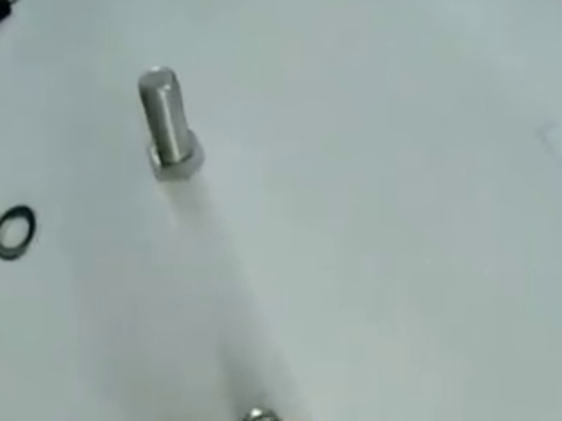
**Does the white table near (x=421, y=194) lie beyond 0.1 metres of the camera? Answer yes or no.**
Yes.

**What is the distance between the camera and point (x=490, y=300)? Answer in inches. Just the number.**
8.0

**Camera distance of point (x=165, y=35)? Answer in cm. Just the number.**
28.4

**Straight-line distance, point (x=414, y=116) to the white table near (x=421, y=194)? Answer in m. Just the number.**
0.067

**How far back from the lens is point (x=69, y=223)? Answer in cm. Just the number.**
20.0

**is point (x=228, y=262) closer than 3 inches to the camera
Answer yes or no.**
No.

